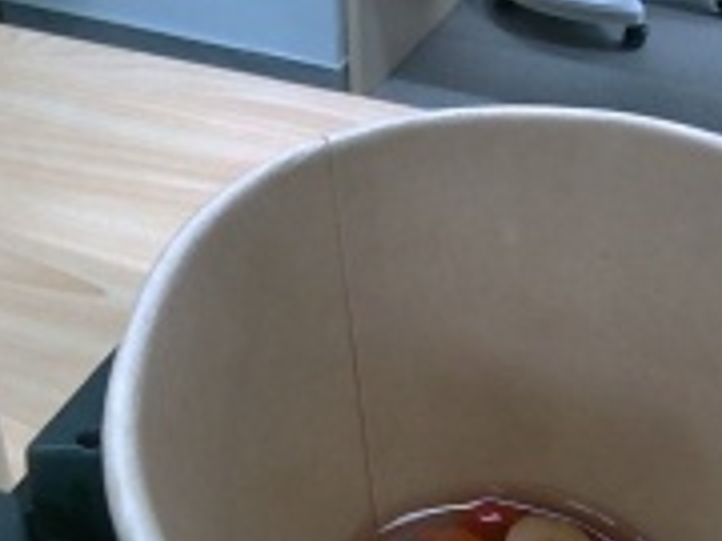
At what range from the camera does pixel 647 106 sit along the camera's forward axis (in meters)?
1.708

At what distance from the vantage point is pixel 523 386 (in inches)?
4.90

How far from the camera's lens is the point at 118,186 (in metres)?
0.402

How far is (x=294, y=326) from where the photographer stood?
3.85 inches

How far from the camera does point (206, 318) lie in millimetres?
85

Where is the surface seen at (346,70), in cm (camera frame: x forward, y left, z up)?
(169.7, 2.2, 38.5)

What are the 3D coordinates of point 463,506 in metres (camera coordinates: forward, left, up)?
(0.136, -0.016, -0.037)

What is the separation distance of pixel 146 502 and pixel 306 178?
41 millimetres

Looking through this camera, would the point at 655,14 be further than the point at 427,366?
Yes

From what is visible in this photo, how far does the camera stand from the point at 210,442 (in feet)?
0.280

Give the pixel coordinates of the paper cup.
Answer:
(575, 426)

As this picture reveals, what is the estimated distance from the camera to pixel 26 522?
7.0 cm

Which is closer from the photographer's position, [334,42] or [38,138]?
[38,138]

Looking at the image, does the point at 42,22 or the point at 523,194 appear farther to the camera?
the point at 42,22

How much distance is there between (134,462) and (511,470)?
80 mm

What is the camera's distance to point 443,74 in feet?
5.996

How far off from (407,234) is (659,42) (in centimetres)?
201.8

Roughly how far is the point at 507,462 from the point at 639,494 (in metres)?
0.021
